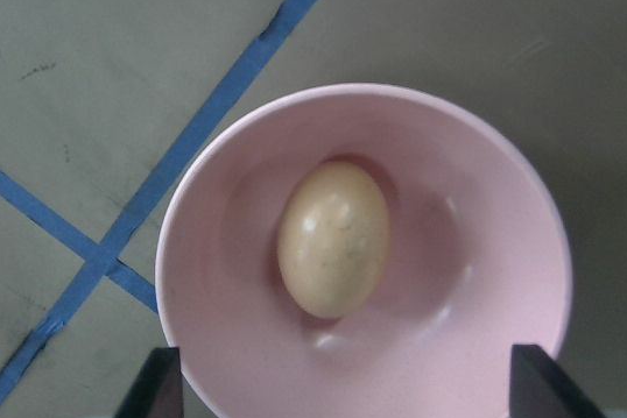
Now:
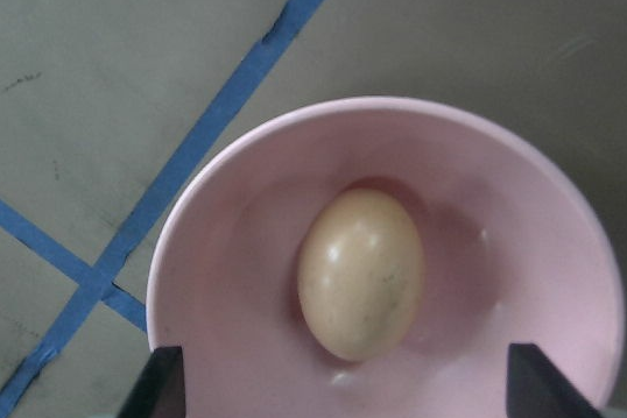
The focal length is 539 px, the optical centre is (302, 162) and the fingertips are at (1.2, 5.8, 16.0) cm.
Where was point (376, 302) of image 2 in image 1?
[346, 266]
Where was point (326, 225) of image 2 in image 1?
[305, 194]
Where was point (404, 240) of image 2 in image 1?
[373, 209]
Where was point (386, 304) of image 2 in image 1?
[354, 267]
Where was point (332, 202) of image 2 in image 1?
[311, 173]
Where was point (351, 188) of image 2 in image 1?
[328, 161]
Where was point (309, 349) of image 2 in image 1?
[288, 313]
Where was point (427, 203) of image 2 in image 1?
[397, 178]
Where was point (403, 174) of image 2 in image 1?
[377, 152]
